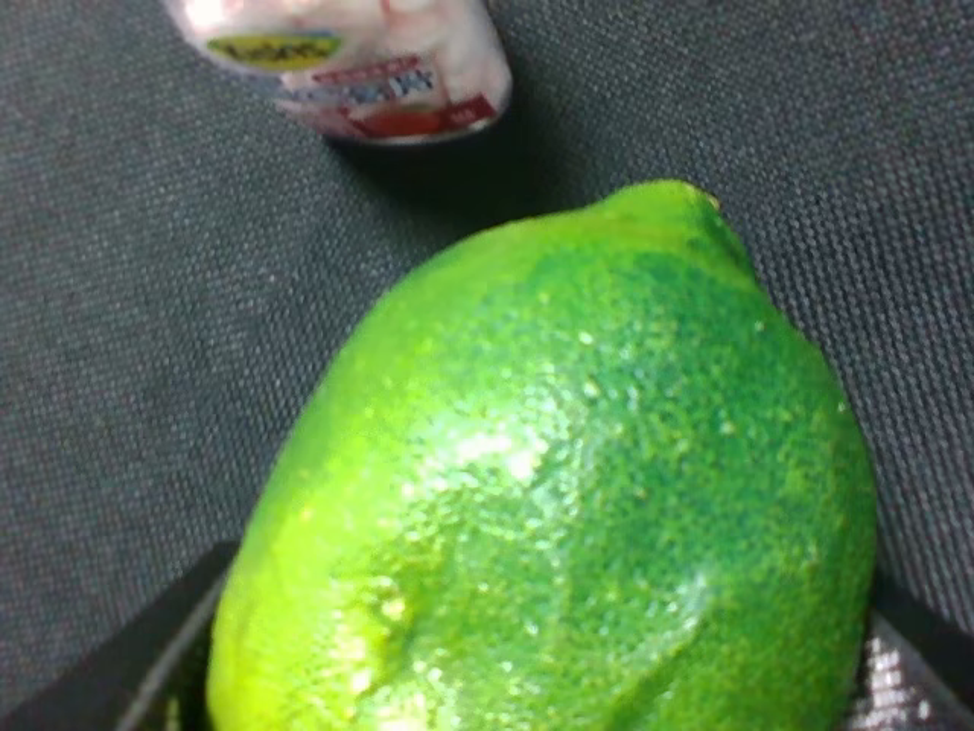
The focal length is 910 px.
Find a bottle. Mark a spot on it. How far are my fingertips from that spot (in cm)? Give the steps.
Where the fingertips would meet: at (519, 606), depth: about 12.0 cm
Bottle: at (384, 72), depth: about 13.4 cm
Ahead = object depth - fingertip depth = 13.4 - 12.0 = 1.4 cm
Right of the fingertips: about -1.9 cm
Down from the fingertips: about -7.4 cm
Total distance = sqrt(ahead^2 + right^2 + down^2) = sqrt(1.4^2 + (-1.9)^2 + (-7.4)^2) = 7.8 cm
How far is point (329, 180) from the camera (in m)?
0.17
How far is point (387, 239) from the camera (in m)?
0.17
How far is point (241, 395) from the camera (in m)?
0.18
